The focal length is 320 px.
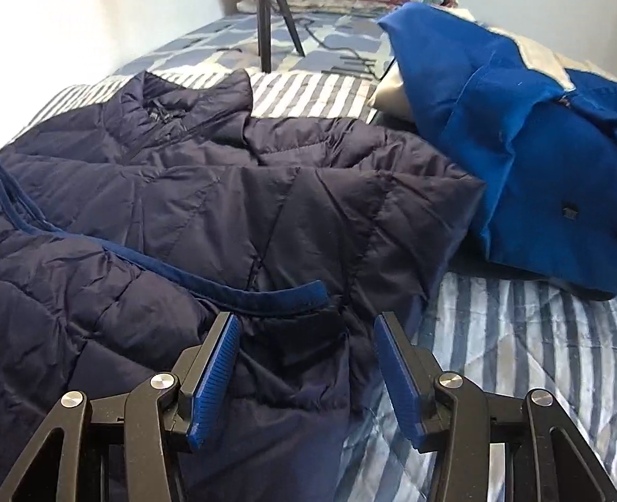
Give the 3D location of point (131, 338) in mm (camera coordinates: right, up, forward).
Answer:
(-85, -43, 136)

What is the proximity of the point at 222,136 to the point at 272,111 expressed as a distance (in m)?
0.123

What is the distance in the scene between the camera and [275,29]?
2.244 ft

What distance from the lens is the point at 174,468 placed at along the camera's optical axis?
0.167 ft

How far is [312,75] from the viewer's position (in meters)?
0.444

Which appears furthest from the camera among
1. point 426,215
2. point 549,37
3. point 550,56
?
point 549,37

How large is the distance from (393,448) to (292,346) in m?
0.080

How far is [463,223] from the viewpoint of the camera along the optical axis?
0.149 m

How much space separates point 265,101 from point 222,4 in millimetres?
811

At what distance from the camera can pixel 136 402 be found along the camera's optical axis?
65mm

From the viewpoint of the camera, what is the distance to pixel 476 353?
0.174m

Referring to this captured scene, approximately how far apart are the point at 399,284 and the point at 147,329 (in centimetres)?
12.3

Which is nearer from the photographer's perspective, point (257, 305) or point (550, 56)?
point (257, 305)

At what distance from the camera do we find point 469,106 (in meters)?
0.163

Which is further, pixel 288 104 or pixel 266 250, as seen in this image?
pixel 288 104

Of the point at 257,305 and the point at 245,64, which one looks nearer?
the point at 257,305

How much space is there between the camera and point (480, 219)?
0.171 metres

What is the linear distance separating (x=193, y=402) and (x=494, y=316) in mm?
193

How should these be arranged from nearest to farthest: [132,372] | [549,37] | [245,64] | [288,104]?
[132,372]
[288,104]
[245,64]
[549,37]

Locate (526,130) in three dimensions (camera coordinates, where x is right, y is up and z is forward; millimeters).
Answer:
(135, 72, 156)

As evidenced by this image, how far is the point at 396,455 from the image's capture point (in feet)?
0.469

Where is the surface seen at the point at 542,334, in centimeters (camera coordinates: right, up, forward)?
(16.1, -6.0, 17.5)

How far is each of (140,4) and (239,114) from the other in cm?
65.5
